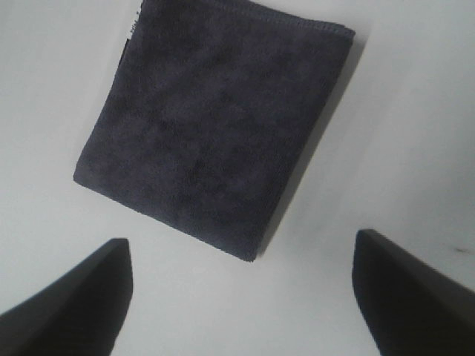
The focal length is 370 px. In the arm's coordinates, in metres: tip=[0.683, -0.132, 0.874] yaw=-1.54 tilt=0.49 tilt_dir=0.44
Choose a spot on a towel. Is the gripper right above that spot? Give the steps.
Towel: pixel (216, 126)
Going straight down, the gripper lands at: (273, 228)
Gap right in the picture ≈ -0.035 m
Gap up in the picture ≈ 0.066 m
Picture right, in the arm's axes = (cos(yaw), sin(yaw)) = (cos(-1.54), sin(-1.54)) = (0.031, -1.000)
Picture up, in the arm's axes = (-sin(yaw), cos(yaw)) = (1.000, 0.031)
Move = gap right * picture right + gap up * picture up = -0.035 * (0.031, -1.000) + 0.066 * (1.000, 0.031) = (0.065, 0.037) m
Target = tip + move = (0.683, -0.132) + (0.065, 0.037) = (0.748, -0.095) m
Distance to move = sqrt(0.065^2 + 0.037^2) = 0.075 m
Lined up (within 0.02 m)? 0.075 >= 0.02, so no
